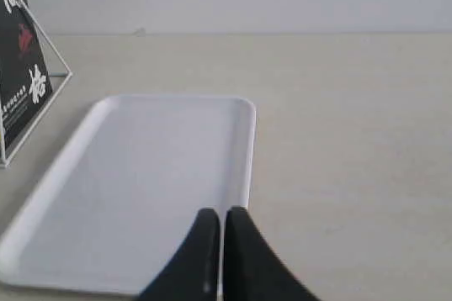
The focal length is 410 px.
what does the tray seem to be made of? looks like plastic
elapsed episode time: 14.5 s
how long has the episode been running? The episode has been running for 14.5 s.
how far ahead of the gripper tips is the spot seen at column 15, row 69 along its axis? 35.3 cm
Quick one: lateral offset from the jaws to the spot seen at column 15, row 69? 22.5 cm left
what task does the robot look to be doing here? unclear, gripper is over a table
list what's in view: A pale shallow tray, a dark printed item with a white frame, a light tabletop and the dark gripper tips.
